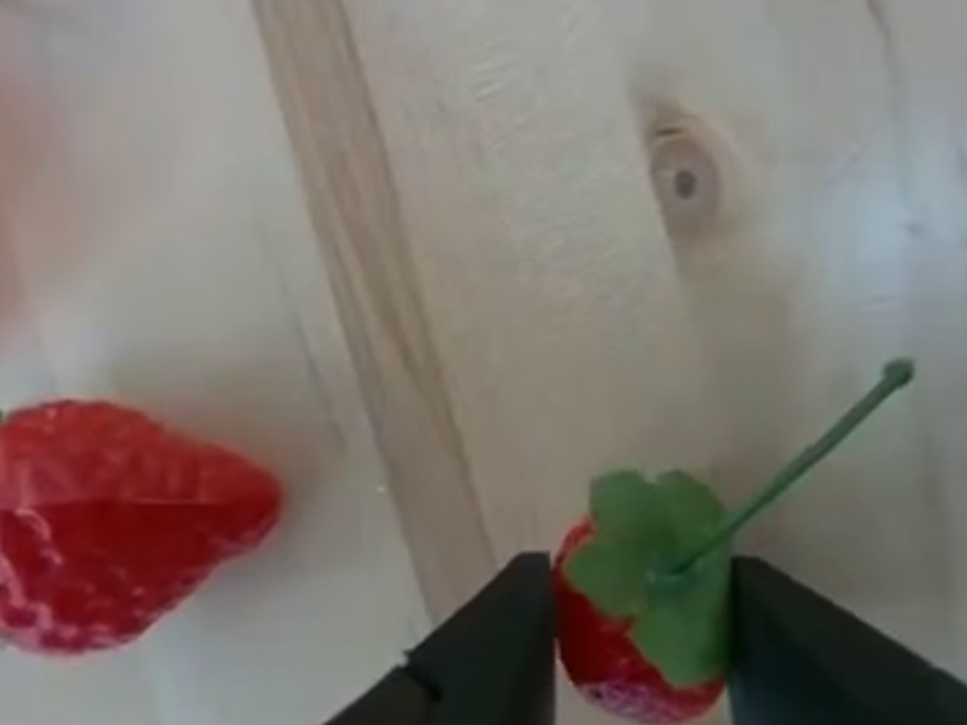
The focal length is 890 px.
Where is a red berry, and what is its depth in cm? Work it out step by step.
Position in the image: (104, 508)
Opposite edges: (51, 653), (150, 420)
Apparent size = sqrt((150 - 51)^2 + (653 - 420)^2) = 253 px
Real size: about 2.9 cm
Depth = focal length * real size / apparent size = 890 * 2.9 / 253 = 10.2 cm
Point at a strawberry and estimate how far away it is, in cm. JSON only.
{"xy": [644, 557], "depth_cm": 10.0}
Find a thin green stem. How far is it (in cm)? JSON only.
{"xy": [897, 374], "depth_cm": 10.7}
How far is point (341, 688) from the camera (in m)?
0.12
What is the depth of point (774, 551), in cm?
11.1
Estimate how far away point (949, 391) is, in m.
0.11
